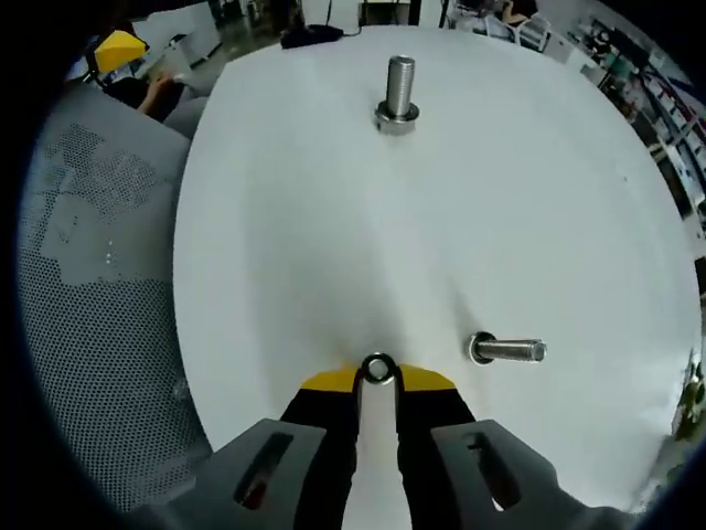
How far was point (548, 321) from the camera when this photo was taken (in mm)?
124

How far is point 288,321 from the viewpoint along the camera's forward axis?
0.127 m

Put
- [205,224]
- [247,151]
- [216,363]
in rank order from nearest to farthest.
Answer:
[216,363], [205,224], [247,151]

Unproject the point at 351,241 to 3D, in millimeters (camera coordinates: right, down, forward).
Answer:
(-11, -14, 141)

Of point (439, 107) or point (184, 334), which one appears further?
point (439, 107)

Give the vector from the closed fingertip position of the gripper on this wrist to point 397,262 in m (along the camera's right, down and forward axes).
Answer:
(0.005, -0.057, 0.010)

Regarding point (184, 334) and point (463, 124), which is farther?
point (463, 124)

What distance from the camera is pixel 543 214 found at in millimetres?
148

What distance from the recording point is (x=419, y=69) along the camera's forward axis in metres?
0.212

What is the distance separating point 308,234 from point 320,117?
0.120m

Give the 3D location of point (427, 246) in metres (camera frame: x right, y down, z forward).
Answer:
(0.036, -0.011, 0.140)

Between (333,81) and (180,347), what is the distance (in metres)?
0.295

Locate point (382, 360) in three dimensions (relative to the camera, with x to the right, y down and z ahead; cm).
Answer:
(0.7, 5.2, 11.9)

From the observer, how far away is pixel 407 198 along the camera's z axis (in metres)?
0.150

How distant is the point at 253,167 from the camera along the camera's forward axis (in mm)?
162

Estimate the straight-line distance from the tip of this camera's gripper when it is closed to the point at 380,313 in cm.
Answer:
2.9

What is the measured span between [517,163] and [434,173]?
8.9cm

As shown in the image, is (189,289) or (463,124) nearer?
(189,289)

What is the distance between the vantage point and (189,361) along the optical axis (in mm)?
117

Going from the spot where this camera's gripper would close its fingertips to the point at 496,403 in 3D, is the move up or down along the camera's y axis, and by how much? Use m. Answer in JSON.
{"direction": "down", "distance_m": 0.031}

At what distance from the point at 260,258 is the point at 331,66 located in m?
0.260

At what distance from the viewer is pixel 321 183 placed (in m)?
0.155

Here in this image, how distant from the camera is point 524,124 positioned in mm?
184

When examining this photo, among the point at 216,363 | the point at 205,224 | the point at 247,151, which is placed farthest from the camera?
the point at 247,151

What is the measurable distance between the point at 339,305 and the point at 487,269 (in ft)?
0.308

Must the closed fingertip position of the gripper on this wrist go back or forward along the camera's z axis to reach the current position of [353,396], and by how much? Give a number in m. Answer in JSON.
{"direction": "back", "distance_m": 0.051}

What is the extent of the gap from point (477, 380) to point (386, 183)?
0.459ft
